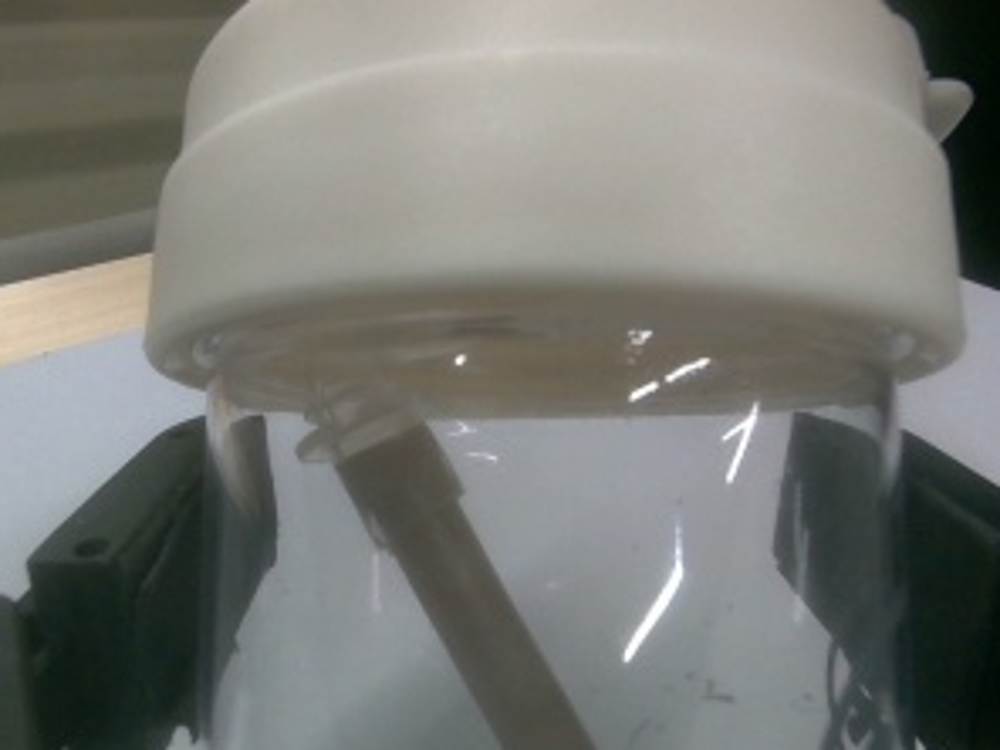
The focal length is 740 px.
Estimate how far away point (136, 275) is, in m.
0.345
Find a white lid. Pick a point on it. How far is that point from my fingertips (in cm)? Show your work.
Where the fingertips would meet: pixel (515, 454), depth ≈ 11.4 cm
White lid: pixel (579, 150), depth ≈ 5.5 cm
Ahead = object depth - fingertip depth = 5.5 - 11.4 = -5.9 cm
Right of the fingertips ≈ 0.0 cm
Down from the fingertips ≈ -2.7 cm
Total distance = sqrt(ahead^2 + right^2 + down^2) = sqrt((-5.9)^2 + 0.0^2 + (-2.7)^2) = 6.5 cm
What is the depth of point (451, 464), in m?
0.061
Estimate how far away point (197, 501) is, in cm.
7.7
